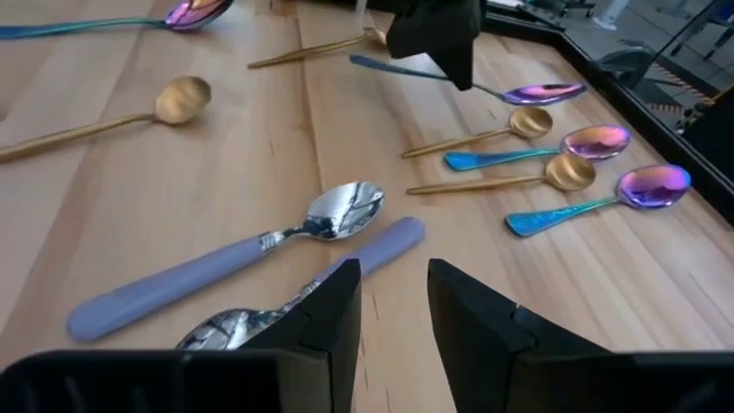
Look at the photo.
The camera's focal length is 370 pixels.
In the real scene, point (540, 340) and point (602, 252) are separated by 0.26 m, point to point.
The image puts point (540, 340) at a depth of 0.06 m.
The distance between the lens and point (132, 285) is 0.17 m.
The distance from point (309, 334) to point (482, 273) is 0.19 m.
Point (602, 252) and point (482, 273) differ in depth, and the closer of them is point (482, 273).
